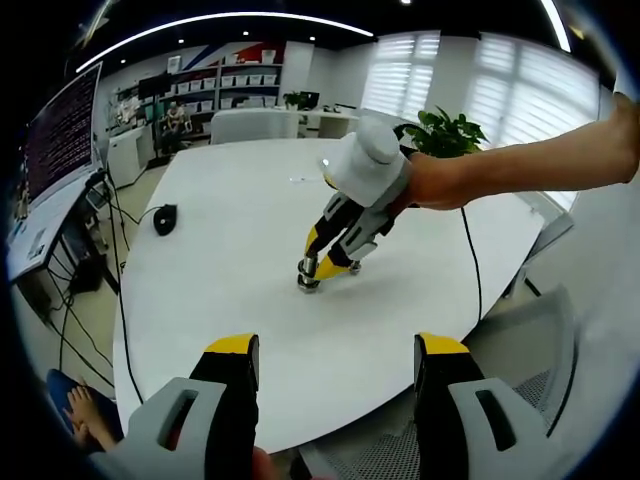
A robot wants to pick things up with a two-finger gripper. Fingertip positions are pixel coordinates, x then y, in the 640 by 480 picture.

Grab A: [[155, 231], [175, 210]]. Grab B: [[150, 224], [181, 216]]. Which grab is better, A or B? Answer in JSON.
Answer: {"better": "B", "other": "finger_hits_object"}

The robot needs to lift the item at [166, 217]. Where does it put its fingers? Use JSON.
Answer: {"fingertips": [[152, 224], [180, 216]]}

